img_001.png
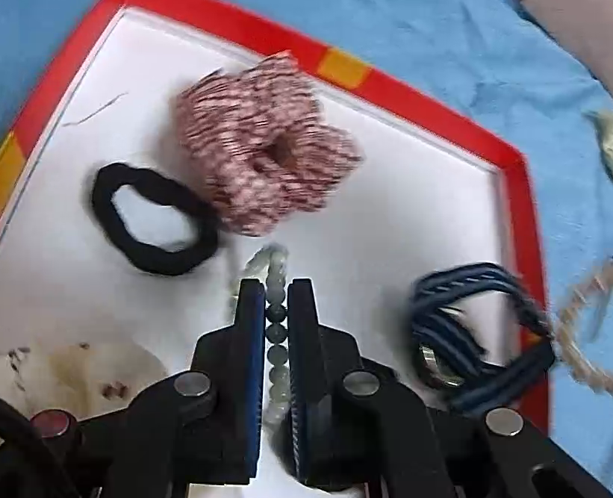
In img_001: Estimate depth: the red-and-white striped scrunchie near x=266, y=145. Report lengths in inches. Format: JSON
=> {"value_in": 6.9}
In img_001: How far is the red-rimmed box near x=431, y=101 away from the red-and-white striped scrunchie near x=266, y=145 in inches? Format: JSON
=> {"value_in": 4.8}
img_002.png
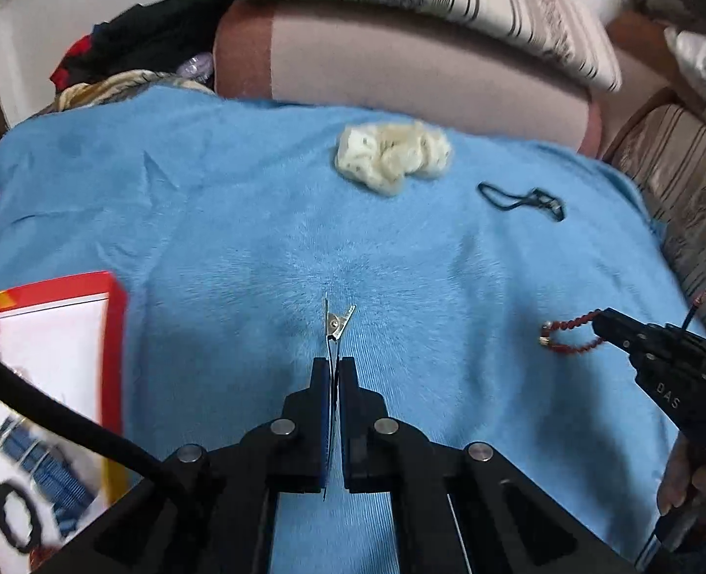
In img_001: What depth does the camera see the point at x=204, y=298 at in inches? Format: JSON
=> {"value_in": 6.8}
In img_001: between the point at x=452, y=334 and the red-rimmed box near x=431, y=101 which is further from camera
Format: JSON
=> {"value": "red-rimmed box near x=431, y=101"}
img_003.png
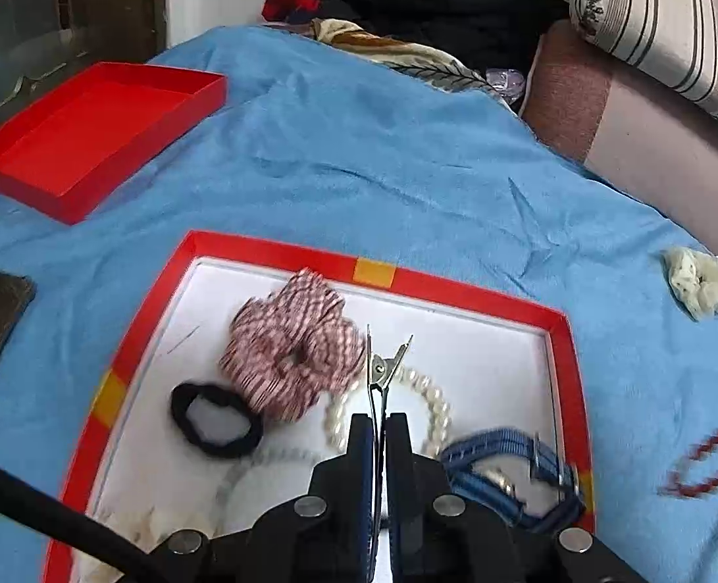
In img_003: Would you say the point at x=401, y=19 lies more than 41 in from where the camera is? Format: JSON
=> {"value": false}
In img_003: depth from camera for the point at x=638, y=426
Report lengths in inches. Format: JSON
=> {"value_in": 9.4}
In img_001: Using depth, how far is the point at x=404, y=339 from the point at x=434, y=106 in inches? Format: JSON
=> {"value_in": 5.2}
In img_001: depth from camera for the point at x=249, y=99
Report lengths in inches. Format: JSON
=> {"value_in": 6.9}
